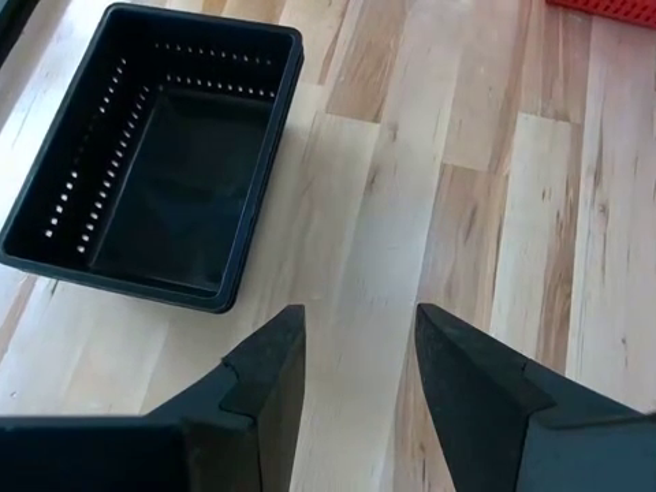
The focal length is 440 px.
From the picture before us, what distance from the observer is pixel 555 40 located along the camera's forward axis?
316 millimetres

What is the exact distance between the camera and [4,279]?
0.27 metres

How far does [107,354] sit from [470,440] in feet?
0.76

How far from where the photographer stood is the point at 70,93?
0.23 meters

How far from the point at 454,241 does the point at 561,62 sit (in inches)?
6.24

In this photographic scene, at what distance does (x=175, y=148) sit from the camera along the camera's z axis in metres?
0.29

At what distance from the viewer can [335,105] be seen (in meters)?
0.30

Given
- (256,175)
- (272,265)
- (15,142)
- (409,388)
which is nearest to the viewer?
(256,175)

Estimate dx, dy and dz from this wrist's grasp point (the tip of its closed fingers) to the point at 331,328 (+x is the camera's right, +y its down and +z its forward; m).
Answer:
(-0.008, 0.027, 0.143)

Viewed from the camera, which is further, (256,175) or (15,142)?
(15,142)

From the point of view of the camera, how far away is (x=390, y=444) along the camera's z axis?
23.1cm

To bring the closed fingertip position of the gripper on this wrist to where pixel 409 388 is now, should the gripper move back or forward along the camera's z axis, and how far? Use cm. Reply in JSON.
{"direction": "forward", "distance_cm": 13.1}

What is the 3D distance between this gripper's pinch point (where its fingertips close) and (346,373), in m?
0.14

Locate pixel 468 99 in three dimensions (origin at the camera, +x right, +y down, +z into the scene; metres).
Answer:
(0.095, -0.100, 0.302)

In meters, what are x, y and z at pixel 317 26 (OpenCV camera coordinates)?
(-0.007, -0.161, 0.326)

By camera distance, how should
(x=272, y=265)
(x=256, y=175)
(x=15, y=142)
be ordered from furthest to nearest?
(x=15, y=142), (x=272, y=265), (x=256, y=175)

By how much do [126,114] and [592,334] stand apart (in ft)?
1.00

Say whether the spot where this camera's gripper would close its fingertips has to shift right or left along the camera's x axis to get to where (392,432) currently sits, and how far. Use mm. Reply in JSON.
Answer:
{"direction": "right", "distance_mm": 25}

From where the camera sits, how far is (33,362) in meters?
0.25

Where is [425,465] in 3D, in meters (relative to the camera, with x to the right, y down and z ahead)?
(0.051, 0.114, 0.227)

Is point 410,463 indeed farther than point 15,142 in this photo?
No

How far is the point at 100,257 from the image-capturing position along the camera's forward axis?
263mm

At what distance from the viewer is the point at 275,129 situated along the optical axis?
0.23 meters

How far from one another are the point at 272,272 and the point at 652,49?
30.7 cm

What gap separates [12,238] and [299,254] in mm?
146

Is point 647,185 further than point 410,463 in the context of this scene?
Yes

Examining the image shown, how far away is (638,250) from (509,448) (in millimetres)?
255
